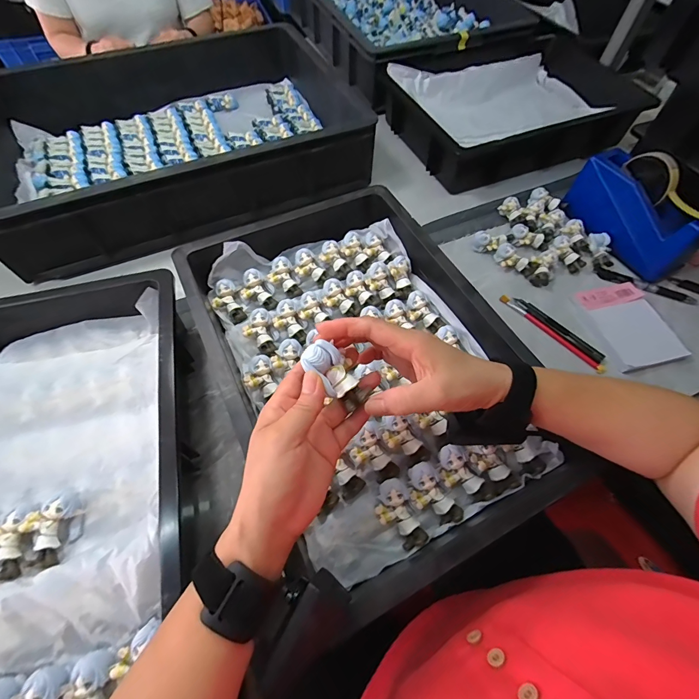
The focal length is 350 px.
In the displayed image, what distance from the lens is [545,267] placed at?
20.98 inches

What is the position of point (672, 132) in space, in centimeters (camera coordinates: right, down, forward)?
(45.6, -30.7, 50.0)

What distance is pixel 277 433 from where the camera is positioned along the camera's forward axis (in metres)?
0.24

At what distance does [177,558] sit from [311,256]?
0.38 metres

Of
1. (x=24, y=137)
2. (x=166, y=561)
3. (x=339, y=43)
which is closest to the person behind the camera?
(x=166, y=561)

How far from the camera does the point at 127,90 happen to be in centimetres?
68.6

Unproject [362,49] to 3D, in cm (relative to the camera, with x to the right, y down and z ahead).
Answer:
(2.7, -60.2, 71.1)

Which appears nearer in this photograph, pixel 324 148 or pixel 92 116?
pixel 324 148

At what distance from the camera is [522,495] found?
0.33m

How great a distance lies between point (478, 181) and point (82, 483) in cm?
72.4

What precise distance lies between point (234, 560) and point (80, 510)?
0.24 m

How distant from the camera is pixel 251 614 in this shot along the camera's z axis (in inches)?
8.46

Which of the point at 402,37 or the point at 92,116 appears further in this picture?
the point at 402,37

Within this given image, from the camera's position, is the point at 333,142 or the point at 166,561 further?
the point at 333,142

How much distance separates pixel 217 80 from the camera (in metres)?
0.75

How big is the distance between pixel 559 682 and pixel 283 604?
164 mm

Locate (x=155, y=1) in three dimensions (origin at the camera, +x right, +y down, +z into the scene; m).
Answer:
(-0.491, -0.878, 0.895)

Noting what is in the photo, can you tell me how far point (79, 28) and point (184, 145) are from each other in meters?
0.64

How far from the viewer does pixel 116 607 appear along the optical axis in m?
0.30

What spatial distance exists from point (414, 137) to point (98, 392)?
2.273 ft

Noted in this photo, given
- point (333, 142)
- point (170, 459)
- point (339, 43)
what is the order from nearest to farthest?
point (170, 459) → point (333, 142) → point (339, 43)

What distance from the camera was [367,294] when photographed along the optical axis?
1.574 ft

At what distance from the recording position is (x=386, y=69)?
68.5 cm
